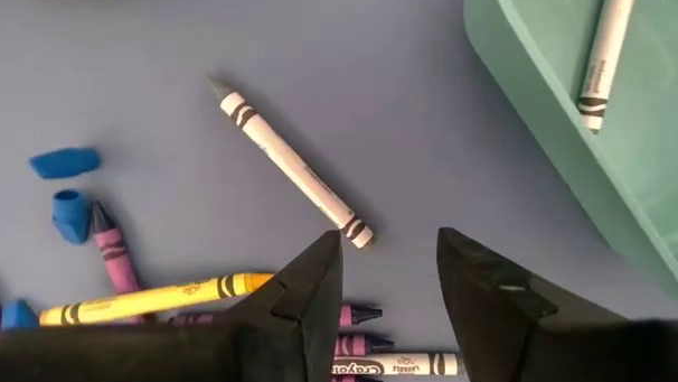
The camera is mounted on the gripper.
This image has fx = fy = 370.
L/R of the white crayon @ (291, 160) w.r.t. gripper - left
Cam-frame end effector up/down to face the white crayon @ (291, 160) - up
fingers to the white crayon @ (291, 160) forward along the tool axis - 41mm
